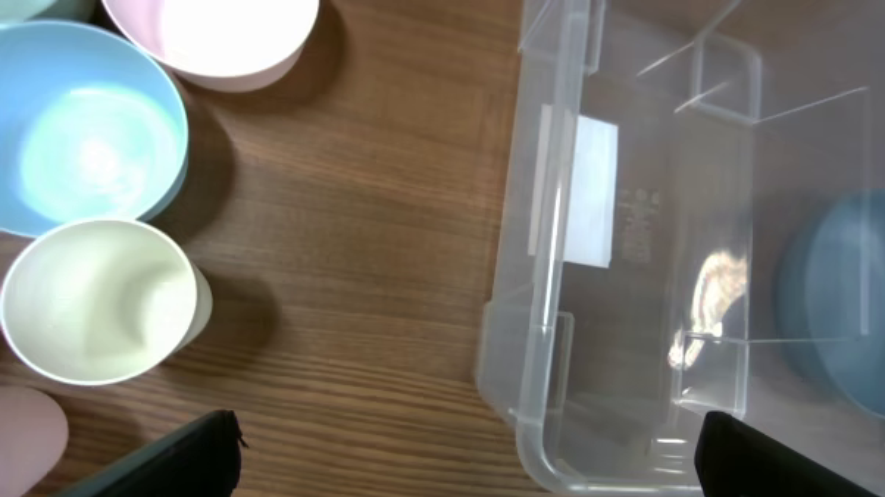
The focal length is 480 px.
Determine if the end effector, advanced 180 mm along its pointing direction, would still be short of the container seen at 721,115.
(A) Yes
(B) No
A
Alignment to the small bowl seen at 93,112, two components please: lateral and vertical.
(A) left by 236 mm and up by 29 mm
(B) right by 236 mm and down by 29 mm
(C) right by 236 mm and up by 29 mm
(D) left by 236 mm and down by 29 mm
A
What left-right shift would put the TCP in line with the container seen at 721,115?
(A) right by 228 mm
(B) left by 228 mm
A
tcp to the cup seen at 106,296 along the approach axis, how far
(A) 241 mm
(B) 166 mm
(C) 348 mm
B
How far off is the small bowl seen at 93,112 from whoever took this picture?
(A) 294 mm
(B) 156 mm
A
What side-to-side motion aligns the claw with the cup seen at 106,296?
(A) left by 211 mm
(B) right by 211 mm
A
